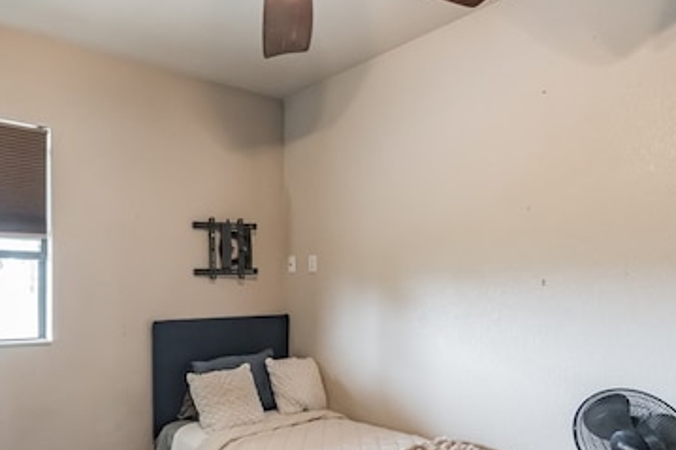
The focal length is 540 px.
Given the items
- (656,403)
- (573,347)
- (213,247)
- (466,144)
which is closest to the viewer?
(656,403)

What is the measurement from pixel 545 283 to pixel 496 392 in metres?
0.60

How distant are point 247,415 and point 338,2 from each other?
7.55 feet

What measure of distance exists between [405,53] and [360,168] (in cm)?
71

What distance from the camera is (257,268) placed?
3.86 m

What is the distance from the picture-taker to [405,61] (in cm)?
338

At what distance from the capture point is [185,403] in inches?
127

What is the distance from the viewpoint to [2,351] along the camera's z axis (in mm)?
2623

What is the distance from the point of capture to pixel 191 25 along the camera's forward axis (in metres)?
2.98

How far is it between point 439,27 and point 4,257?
2721 mm

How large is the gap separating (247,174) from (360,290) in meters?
1.20

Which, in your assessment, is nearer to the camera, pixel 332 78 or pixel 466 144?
pixel 466 144

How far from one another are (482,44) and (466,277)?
47.3 inches

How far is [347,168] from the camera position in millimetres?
3672

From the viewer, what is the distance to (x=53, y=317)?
2.82 m

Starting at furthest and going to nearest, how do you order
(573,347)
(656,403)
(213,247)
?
(213,247) → (573,347) → (656,403)

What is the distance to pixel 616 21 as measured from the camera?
2.59 meters

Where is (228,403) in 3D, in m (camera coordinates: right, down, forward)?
(-0.65, 1.06, 3.03)

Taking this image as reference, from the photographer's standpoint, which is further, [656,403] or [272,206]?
[272,206]

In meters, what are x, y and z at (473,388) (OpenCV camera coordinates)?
(0.69, 0.87, 2.87)

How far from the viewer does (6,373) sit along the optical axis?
2.62 m

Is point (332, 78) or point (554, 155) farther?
point (332, 78)

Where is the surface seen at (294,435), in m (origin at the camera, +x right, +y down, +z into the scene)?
(-0.24, 1.17, 2.84)
